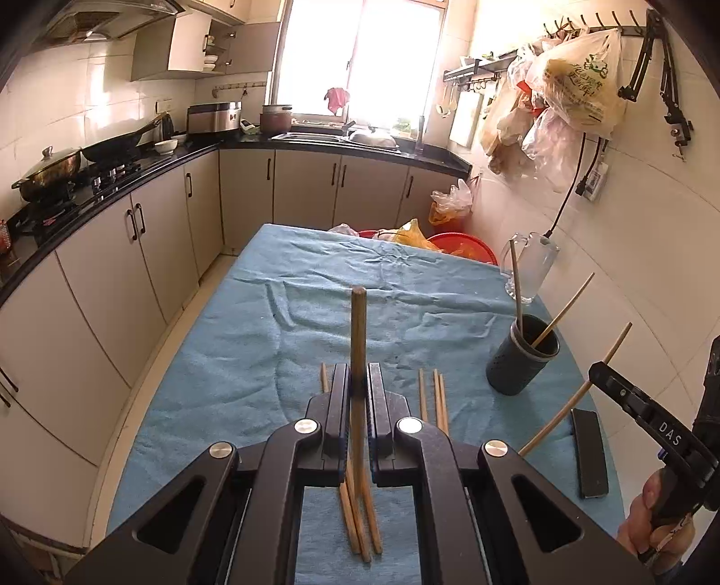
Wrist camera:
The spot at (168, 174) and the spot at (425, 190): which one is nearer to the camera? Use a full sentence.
In the comparison between the spot at (168, 174) and the spot at (425, 190), the closer to the camera is the spot at (168, 174).
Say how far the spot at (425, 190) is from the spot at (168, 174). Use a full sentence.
The real-world distance between the spot at (425, 190) and the spot at (168, 174) is approximately 4.3 feet.
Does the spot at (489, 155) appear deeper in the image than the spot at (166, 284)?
no
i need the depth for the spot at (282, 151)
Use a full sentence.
The range from the camera to the spot at (282, 151) is 4.3 feet.
